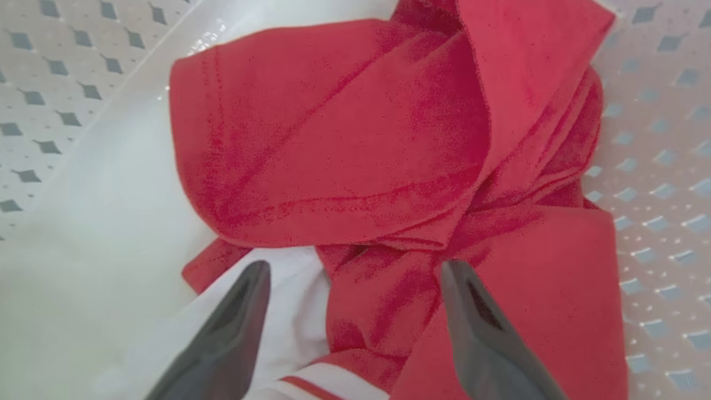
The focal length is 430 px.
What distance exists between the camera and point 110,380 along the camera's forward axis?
162 millimetres

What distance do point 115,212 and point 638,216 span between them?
20.5 centimetres

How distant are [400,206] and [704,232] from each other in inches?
3.87

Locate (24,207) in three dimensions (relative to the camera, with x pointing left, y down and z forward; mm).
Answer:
(122, 3, 157)

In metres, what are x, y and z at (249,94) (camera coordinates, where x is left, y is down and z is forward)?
(0.037, -0.037, 0.159)

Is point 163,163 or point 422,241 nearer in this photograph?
point 422,241

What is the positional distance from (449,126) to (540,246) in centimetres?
5.1

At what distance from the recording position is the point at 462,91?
0.508 ft

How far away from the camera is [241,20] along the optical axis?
0.598 feet

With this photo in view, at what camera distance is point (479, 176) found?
0.476ft

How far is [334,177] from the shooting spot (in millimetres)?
156

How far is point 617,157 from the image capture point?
0.17 metres

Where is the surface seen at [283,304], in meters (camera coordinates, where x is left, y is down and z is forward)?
(0.026, 0.038, 0.153)

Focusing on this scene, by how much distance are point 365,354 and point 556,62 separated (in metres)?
0.12

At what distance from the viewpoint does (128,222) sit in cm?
18.2

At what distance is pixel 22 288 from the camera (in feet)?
0.55

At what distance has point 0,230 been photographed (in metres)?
0.15

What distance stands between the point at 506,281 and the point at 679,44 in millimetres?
92

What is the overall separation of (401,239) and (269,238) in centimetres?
4.7
